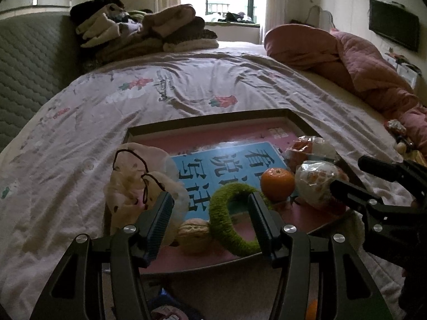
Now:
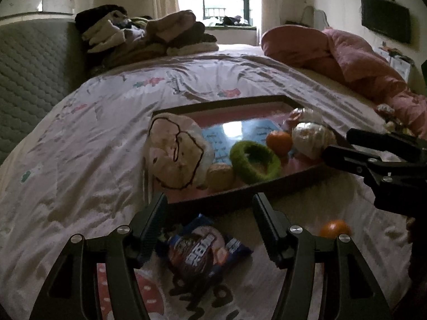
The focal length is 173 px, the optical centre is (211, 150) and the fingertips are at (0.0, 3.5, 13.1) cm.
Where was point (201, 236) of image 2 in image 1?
[164, 315]
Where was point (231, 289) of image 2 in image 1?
out of view
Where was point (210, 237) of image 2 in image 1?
[174, 317]
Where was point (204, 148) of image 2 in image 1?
[175, 197]
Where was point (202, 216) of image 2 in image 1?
[165, 294]
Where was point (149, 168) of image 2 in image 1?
[112, 213]
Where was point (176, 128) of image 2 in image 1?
[142, 164]
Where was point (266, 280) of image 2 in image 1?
out of view
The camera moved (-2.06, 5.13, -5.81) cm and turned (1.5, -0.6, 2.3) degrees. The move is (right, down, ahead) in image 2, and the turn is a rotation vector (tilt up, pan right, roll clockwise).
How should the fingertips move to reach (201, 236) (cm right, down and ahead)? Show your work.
Same point in image 1: (164, 315)
Lens distortion: too large to triangulate
Estimated depth ≈ 13.5 cm
Right of the camera ≈ -0.8 cm
Down from the camera ≈ 7.3 cm
Offset = (right, down, depth) - fingertips = (-0.8, 7.3, 13.5) - (0.0, 3.5, 13.1) = (-0.8, 3.8, 0.4) cm
Would closing now pinch that exact spot? no
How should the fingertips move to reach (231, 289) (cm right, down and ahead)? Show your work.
Same point in image 1: out of view, so can't triangulate
Estimated depth ≈ 11.4 cm
Right of the camera ≈ 1.8 cm
Down from the camera ≈ 12.1 cm
Offset = (right, down, depth) - fingertips = (1.8, 12.1, 11.4) - (0.0, 3.5, 13.1) = (1.8, 8.6, -1.7) cm
Would closing now pinch that exact spot? no
